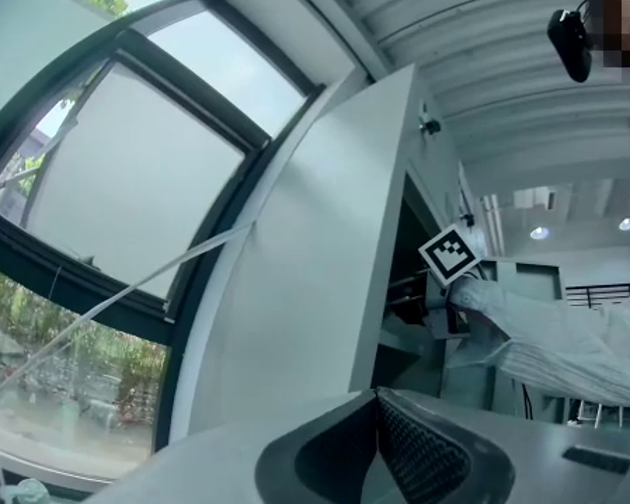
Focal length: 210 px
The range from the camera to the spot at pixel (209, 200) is 86.1 cm.
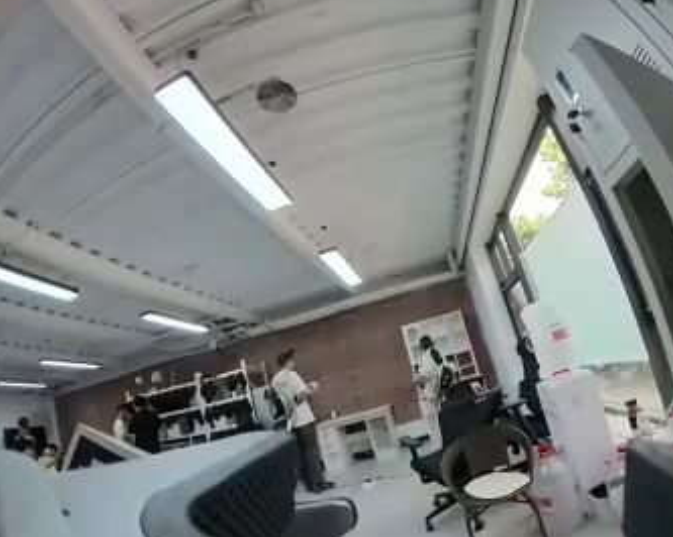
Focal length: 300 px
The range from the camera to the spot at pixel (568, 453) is 113.7 cm.
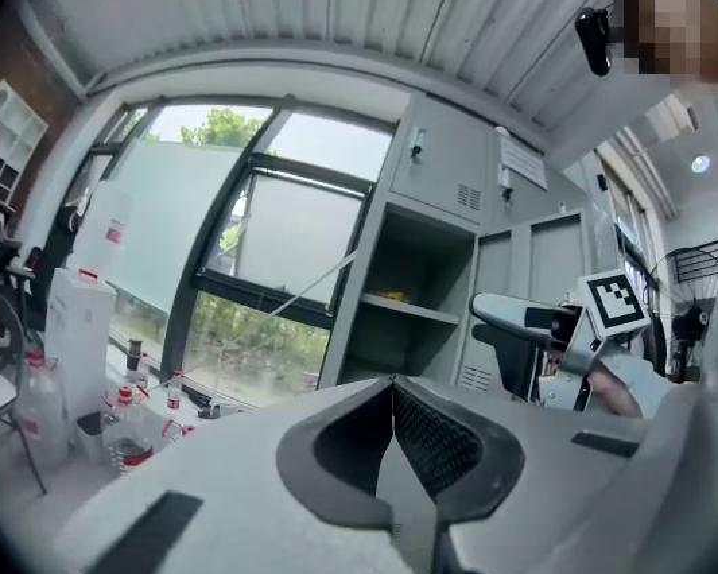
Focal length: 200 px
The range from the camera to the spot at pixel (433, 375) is 52.3 cm.
